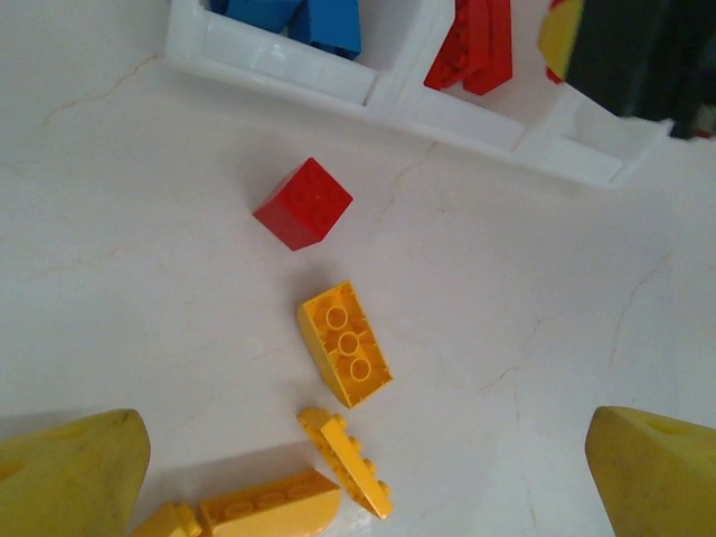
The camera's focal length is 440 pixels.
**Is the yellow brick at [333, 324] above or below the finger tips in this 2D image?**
above

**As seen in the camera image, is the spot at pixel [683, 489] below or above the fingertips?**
below

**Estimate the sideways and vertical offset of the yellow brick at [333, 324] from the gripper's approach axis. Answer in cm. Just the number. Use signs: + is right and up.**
[-1.6, -6.2]

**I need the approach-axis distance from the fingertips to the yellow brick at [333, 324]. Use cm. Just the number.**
13.6

